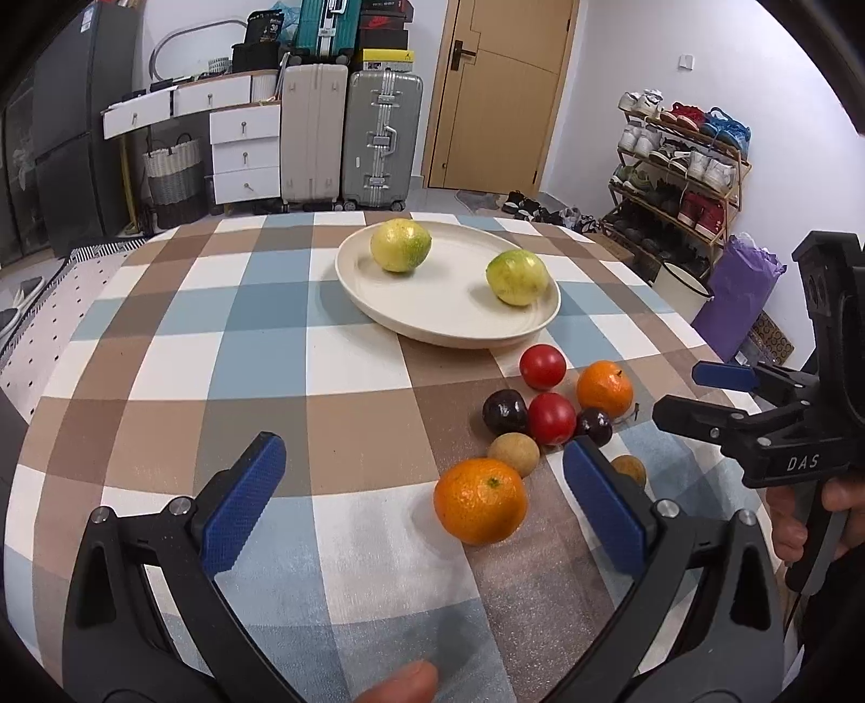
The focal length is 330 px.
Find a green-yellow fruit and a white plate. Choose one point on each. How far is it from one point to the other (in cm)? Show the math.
Green-yellow fruit: at (400, 245), depth ≈ 26.3 cm
White plate: at (443, 303), depth ≈ 27.8 cm
Gap across the image ≈ 5.8 cm
Depth gap = 27.8 - 26.3 = 1.5 cm
Distance = sqrt(gap across the image^2 + depth gap^2) = sqrt(5.8^2 + 1.5^2) = 6.0 cm
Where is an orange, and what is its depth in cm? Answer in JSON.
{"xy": [479, 499], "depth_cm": 12.3}
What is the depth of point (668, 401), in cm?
13.3
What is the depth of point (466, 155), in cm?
197.9
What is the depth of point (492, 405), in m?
0.181
